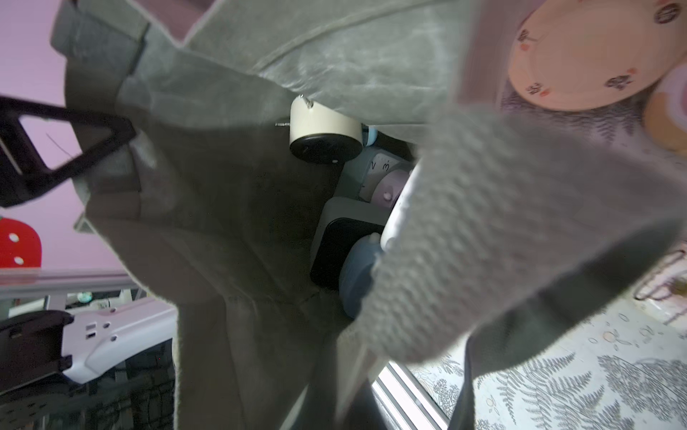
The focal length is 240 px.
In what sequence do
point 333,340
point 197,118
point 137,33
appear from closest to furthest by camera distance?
point 333,340, point 137,33, point 197,118

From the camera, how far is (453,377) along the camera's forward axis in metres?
0.32

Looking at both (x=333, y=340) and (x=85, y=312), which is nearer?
(x=333, y=340)

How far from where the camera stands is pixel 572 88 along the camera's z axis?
29.0cm

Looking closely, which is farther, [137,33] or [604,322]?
[604,322]

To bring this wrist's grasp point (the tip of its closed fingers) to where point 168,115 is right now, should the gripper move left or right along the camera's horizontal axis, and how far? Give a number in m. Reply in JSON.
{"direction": "left", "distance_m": 0.135}

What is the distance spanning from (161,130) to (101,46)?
0.06 meters

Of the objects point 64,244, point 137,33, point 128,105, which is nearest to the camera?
point 137,33

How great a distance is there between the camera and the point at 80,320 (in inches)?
9.72

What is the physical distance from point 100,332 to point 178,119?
23.0 centimetres

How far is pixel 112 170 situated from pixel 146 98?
5.3 centimetres

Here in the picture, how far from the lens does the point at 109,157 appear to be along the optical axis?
16.3 cm

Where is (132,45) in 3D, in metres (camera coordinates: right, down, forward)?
(-0.127, -0.095, 0.147)

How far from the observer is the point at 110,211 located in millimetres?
161

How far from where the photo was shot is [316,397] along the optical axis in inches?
2.51

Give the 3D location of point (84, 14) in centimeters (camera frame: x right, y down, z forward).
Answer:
(-13.6, -9.8, 12.8)

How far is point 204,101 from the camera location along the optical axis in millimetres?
200

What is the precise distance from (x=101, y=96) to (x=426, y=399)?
45.7 cm

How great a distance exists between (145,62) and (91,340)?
265 millimetres

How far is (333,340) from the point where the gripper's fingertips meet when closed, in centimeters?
1.1

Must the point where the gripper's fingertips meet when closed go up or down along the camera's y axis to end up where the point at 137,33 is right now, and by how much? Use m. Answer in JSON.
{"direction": "up", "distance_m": 0.150}

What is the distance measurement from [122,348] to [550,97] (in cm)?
57.4

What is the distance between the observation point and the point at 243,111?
0.734ft

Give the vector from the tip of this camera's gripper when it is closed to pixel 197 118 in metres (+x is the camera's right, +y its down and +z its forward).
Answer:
(-0.121, -0.124, 0.109)

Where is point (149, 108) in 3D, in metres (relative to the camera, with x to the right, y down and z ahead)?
(-0.141, -0.071, 0.177)

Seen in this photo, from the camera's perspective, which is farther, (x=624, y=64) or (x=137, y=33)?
(x=624, y=64)

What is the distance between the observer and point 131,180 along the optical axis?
0.17m
